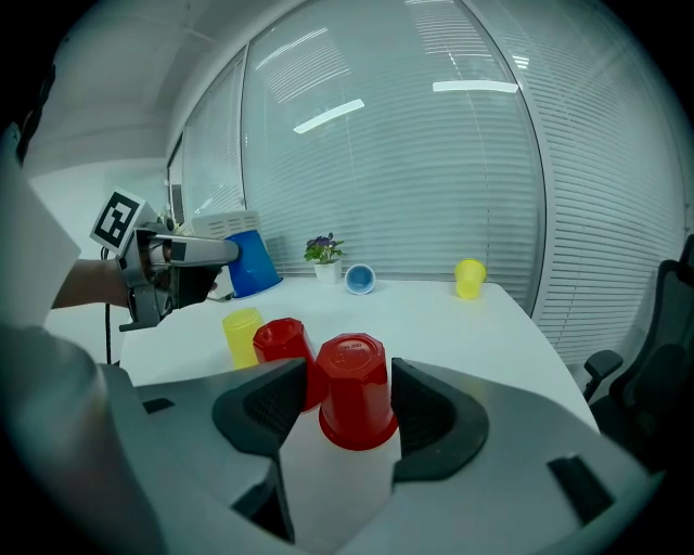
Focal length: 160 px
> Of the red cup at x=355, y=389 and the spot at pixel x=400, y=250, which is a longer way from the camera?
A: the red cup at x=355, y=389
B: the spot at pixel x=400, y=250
B: the spot at pixel x=400, y=250
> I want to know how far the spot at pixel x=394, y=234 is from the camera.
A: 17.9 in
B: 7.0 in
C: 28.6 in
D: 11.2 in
A: 17.9 in
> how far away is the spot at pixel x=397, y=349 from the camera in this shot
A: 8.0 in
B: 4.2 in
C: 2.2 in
A: 8.0 in
